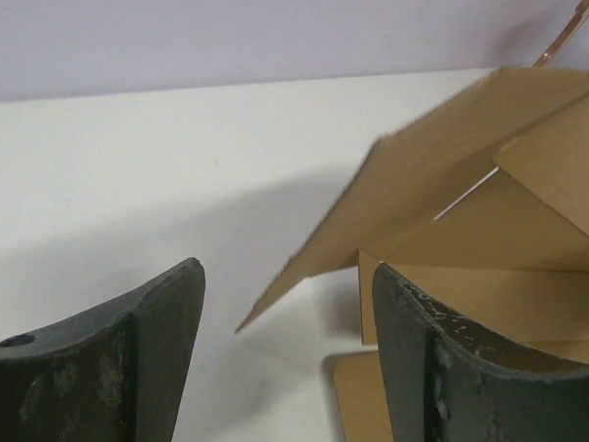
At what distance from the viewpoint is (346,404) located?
0.232m

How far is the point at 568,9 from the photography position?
560 mm

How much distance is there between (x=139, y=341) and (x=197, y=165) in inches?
9.29

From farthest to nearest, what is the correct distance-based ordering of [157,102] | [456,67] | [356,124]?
[456,67], [356,124], [157,102]

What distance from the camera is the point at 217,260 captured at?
273mm

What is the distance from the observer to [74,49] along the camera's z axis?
0.980 ft

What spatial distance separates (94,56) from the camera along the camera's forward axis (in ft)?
1.023

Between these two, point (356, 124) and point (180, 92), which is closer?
point (180, 92)

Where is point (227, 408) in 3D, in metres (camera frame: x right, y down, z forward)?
(-0.035, 0.099, 0.222)

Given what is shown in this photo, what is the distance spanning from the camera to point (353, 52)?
1.503ft

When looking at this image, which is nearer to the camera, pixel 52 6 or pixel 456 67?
pixel 52 6

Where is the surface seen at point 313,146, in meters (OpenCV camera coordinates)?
(0.018, -0.066, 0.371)

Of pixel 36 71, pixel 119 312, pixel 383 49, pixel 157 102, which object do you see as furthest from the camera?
pixel 383 49

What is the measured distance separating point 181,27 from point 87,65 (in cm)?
7.7

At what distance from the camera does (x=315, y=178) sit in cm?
34.8

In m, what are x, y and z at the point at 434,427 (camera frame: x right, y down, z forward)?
(0.026, 0.039, 0.078)

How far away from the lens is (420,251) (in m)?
0.250

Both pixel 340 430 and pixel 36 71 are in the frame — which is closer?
pixel 340 430

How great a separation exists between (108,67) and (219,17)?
0.096 m

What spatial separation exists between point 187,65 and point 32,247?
20.0 cm

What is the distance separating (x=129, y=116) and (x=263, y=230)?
0.450 feet

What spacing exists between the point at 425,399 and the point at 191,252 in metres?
0.209

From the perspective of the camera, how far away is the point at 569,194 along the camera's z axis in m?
0.147
